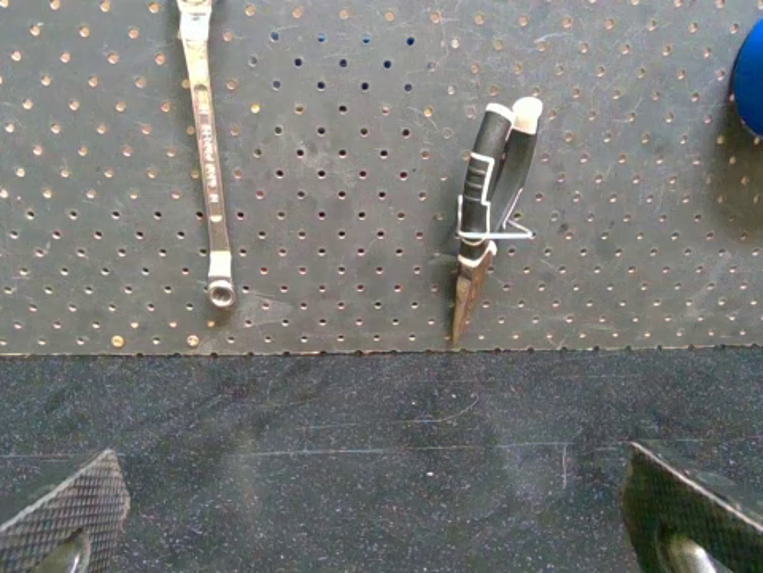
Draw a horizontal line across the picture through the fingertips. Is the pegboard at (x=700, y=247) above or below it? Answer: above
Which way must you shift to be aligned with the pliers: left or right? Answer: right
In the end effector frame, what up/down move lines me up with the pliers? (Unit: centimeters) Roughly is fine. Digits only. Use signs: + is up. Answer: 2
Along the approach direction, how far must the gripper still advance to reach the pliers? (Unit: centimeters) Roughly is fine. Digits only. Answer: 22
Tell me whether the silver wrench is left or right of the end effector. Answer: left
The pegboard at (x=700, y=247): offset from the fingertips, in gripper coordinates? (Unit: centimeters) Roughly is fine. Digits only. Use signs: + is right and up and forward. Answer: (22, -6, 28)
